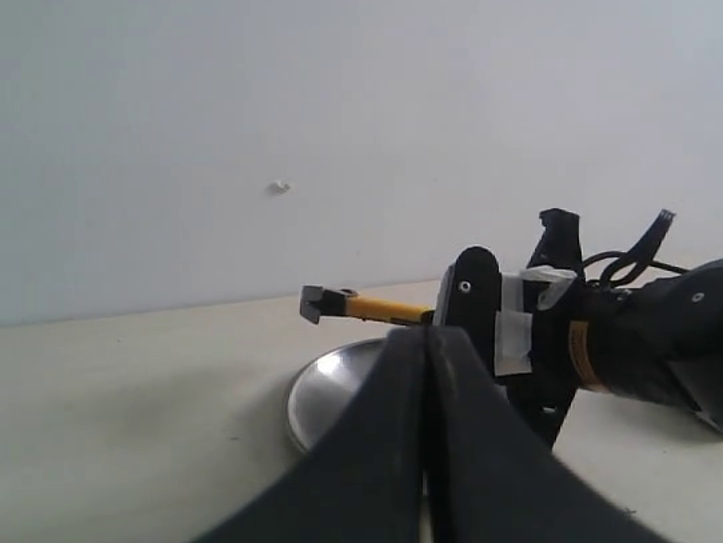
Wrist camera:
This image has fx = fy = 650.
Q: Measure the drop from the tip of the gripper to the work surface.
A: ~244 mm.
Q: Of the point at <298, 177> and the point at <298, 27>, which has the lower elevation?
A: The point at <298, 177>.
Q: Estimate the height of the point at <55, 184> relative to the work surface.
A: ~135 mm.
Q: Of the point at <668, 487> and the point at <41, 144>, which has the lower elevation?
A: The point at <668, 487>.
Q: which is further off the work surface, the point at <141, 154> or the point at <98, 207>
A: The point at <141, 154>.
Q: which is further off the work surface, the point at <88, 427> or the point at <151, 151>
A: The point at <151, 151>.
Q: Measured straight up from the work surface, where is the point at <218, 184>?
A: ~129 mm.
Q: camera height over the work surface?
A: ~308 mm.
